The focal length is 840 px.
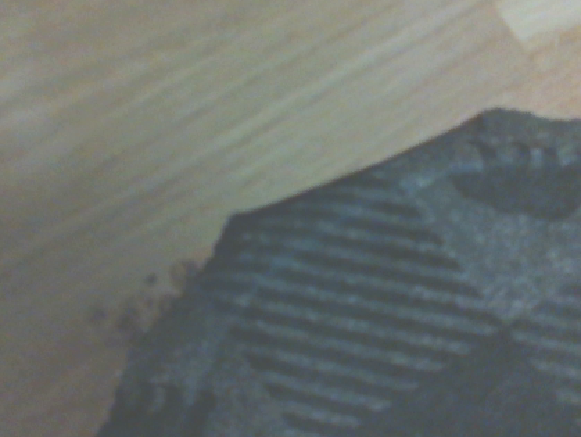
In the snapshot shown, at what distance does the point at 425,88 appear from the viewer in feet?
0.721

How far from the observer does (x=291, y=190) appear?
0.210 m

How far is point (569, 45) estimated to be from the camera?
0.224 meters

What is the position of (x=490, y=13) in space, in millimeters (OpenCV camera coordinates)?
(54, -55, 227)

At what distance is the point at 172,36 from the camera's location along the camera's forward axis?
0.741 feet

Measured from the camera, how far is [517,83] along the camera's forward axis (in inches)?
8.66

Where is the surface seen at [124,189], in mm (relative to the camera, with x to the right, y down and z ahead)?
(-42, -7, 211)

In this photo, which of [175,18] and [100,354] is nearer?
[100,354]

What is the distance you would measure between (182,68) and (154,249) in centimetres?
5.1

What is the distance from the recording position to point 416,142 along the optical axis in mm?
214

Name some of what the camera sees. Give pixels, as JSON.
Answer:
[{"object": "dark ribbed lid", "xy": [427, 348]}]

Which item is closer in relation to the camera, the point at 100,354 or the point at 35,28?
the point at 100,354

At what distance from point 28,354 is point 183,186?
2.14 inches

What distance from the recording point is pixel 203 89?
22.0 cm

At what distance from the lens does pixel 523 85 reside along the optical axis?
220mm

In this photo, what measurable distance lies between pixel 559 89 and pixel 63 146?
0.129 meters
